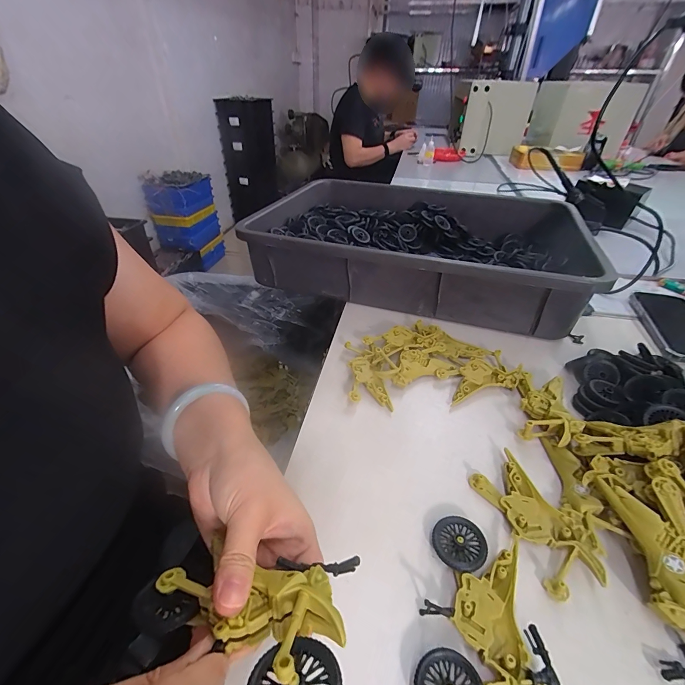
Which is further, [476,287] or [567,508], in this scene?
[476,287]

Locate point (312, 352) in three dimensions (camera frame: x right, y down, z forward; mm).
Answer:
(-74, 24, 841)

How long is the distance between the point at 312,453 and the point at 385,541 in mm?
97

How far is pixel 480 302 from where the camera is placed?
43.6 cm

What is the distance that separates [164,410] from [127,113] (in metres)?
2.22

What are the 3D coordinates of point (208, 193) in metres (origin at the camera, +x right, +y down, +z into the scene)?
(-0.854, -0.952, 2.156)

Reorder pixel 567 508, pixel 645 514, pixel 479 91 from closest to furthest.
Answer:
pixel 645 514
pixel 567 508
pixel 479 91

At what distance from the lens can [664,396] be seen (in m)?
0.32

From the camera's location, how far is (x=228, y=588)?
0.16 metres

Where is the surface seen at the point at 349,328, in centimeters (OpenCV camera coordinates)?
(1.0, -2.0, 47.8)

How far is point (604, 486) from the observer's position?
0.26m

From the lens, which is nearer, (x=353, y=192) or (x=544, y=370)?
(x=544, y=370)

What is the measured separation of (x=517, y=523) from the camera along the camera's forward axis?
26.1 cm

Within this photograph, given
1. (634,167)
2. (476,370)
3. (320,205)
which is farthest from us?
(634,167)

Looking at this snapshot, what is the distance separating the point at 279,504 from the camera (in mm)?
208

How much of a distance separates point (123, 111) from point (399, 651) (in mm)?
2423

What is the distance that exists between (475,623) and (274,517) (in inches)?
5.65

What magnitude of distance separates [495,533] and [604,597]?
7.2 centimetres

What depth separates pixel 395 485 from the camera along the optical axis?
0.29m

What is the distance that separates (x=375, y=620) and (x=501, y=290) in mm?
356

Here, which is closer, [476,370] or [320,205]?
[476,370]

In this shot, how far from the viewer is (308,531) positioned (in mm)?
212

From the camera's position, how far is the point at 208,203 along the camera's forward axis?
7.089ft
